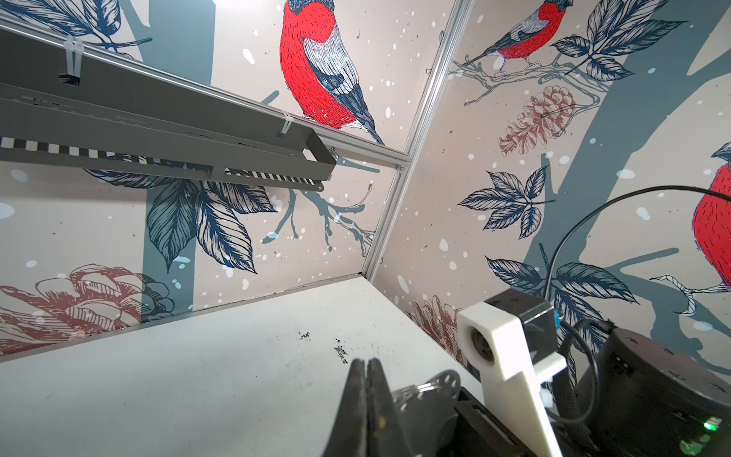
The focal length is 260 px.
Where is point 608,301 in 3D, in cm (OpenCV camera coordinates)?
(50.4, 15.2, 53.0)

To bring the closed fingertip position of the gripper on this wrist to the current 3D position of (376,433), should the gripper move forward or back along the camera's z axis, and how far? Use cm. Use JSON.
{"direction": "back", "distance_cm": 3.2}

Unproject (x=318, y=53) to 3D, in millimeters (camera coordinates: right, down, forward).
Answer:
(-97, -336, 545)

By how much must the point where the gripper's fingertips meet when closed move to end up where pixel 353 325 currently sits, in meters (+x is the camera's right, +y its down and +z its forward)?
(-0.027, 0.203, 0.591)

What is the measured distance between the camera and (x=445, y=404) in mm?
175

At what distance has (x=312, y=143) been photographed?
53.5cm

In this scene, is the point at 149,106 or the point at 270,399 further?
the point at 270,399

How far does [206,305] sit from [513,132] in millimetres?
837

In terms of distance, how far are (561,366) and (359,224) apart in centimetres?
73.6

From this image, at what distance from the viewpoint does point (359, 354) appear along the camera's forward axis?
1.976 ft

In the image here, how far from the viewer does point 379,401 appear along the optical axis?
0.072 m

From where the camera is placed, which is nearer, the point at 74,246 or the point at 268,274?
the point at 74,246

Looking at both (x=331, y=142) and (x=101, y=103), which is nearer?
(x=101, y=103)

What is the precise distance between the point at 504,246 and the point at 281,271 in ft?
1.965

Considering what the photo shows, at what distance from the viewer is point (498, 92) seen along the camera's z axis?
665 mm

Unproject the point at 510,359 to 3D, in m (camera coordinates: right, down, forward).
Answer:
(0.078, 0.068, 0.137)

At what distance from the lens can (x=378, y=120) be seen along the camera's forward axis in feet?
2.385

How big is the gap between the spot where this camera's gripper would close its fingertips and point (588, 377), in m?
0.197

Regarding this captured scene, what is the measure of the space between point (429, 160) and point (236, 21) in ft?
1.907

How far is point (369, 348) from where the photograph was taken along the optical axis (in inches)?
24.82

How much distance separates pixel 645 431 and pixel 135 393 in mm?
578

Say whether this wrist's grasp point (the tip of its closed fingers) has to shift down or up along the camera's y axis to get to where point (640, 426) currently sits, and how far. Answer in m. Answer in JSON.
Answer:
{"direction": "down", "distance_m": 0.061}

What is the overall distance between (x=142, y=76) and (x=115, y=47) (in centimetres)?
7.3

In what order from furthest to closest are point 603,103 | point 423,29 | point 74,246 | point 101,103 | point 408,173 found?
point 408,173 > point 423,29 > point 603,103 > point 74,246 > point 101,103

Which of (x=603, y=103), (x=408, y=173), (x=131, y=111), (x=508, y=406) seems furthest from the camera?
(x=408, y=173)

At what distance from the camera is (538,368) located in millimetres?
141

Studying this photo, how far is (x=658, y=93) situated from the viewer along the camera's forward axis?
0.472 metres
